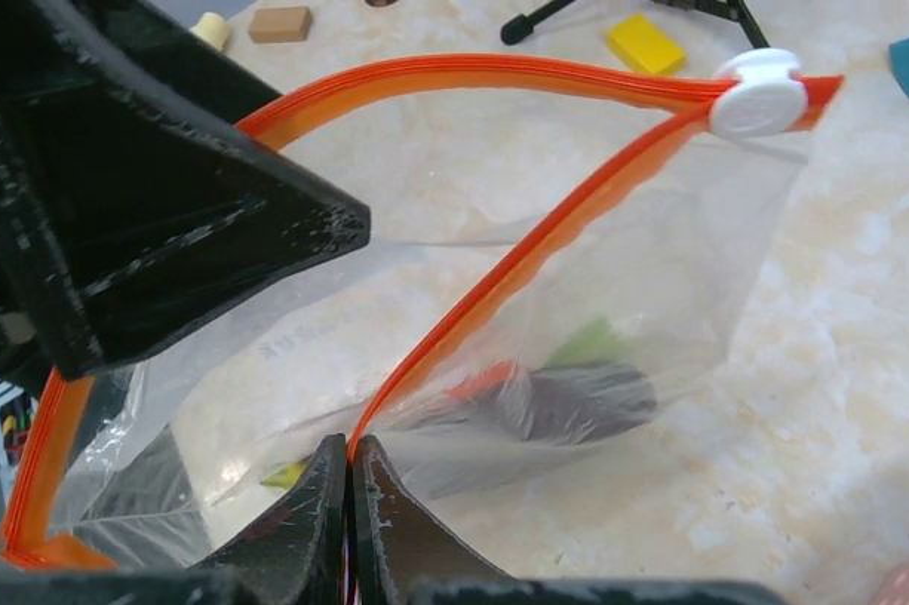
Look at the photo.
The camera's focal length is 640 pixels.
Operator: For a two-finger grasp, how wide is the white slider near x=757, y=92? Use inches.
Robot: 0.6
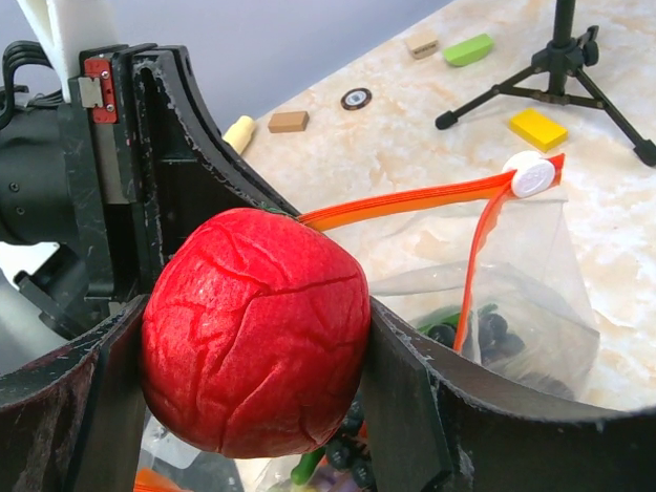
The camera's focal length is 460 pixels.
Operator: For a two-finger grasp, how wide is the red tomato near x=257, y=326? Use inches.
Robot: 2.3
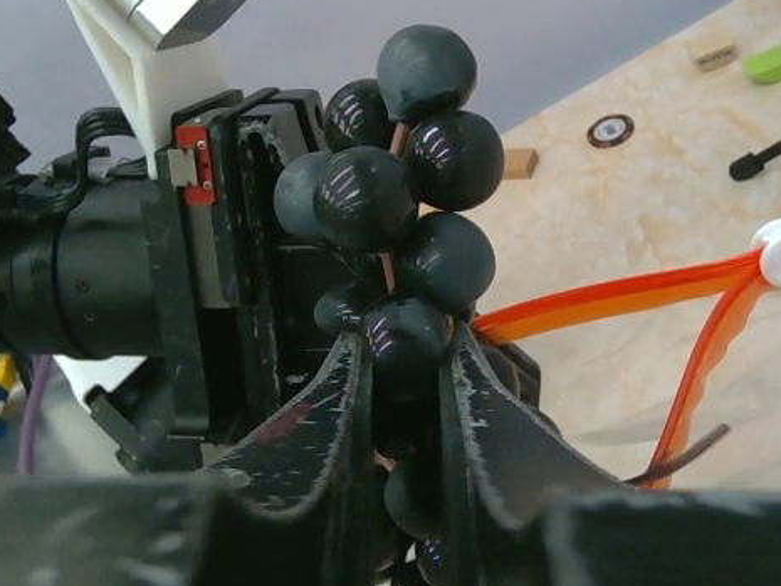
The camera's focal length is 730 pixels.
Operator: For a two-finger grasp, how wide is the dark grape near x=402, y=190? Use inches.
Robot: 0.8
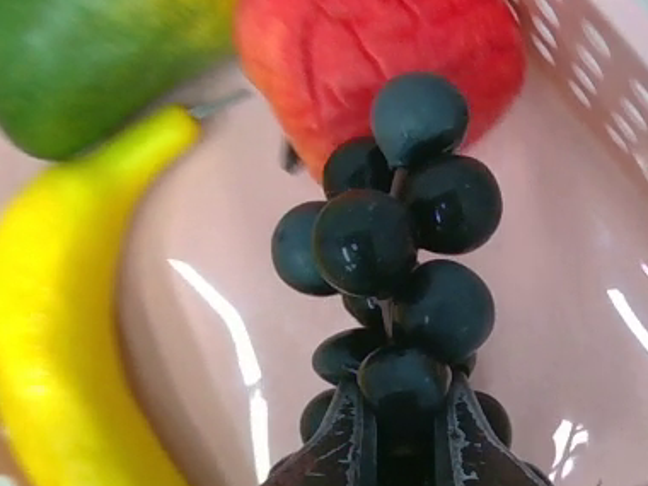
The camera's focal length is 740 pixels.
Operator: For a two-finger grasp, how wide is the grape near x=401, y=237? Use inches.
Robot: 0.7
